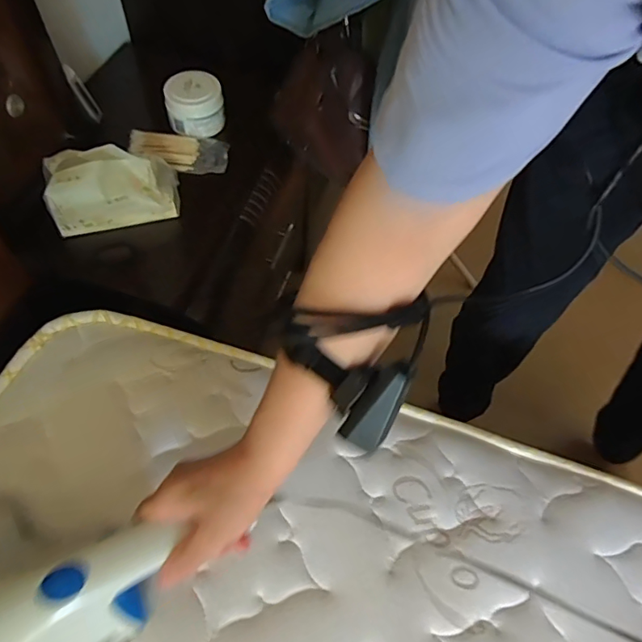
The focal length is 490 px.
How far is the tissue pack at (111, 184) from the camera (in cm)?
67.7
